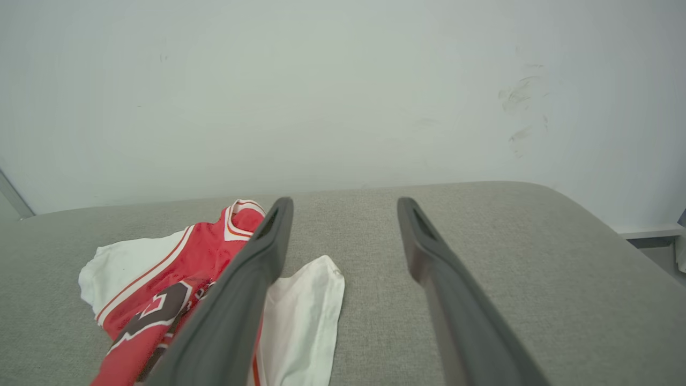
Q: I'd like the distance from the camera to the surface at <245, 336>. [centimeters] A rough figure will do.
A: 6 cm
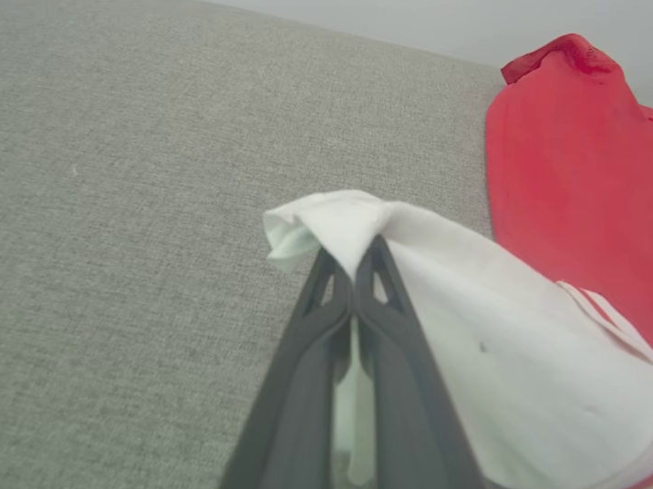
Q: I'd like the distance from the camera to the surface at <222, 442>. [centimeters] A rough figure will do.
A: 14 cm
